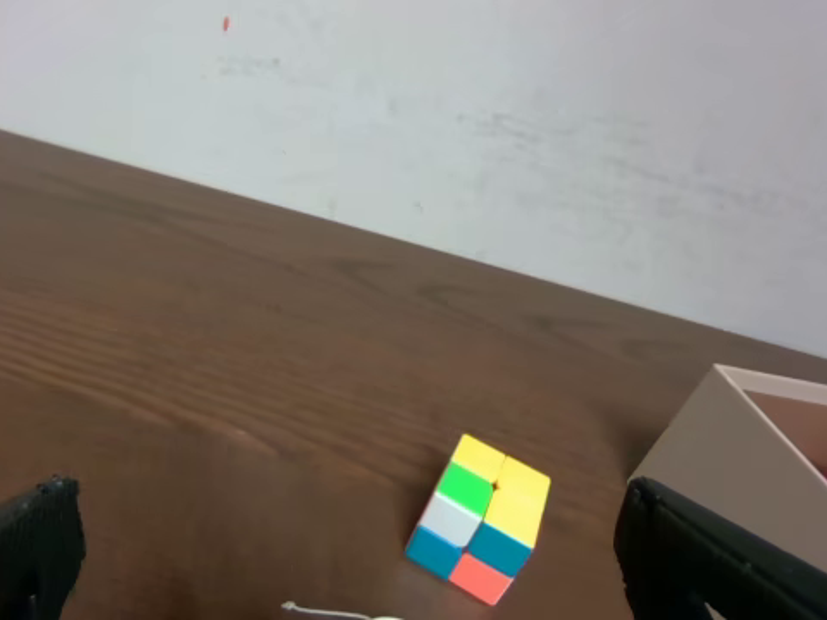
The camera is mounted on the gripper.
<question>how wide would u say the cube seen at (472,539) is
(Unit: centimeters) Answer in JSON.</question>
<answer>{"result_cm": 4.9}</answer>
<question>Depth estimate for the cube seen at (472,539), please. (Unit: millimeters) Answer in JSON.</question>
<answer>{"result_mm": 260}</answer>
